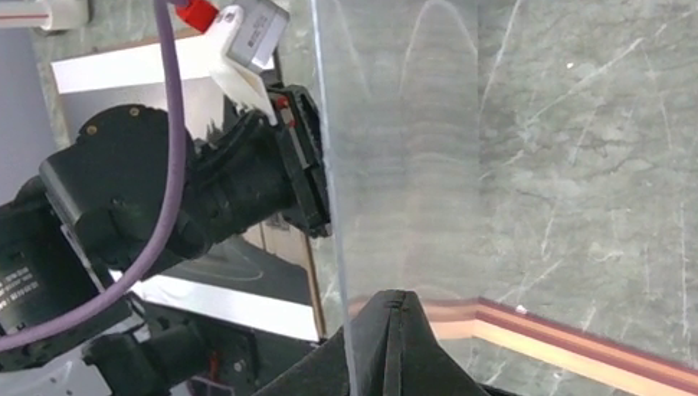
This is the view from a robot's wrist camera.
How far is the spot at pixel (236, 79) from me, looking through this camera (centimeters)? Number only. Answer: 39
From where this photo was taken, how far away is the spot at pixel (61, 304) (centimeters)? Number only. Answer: 35
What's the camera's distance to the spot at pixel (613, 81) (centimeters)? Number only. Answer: 37
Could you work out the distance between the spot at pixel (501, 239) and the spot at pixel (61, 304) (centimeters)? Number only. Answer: 29
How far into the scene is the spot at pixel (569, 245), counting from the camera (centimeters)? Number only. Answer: 42
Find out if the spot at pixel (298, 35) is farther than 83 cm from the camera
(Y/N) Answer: N
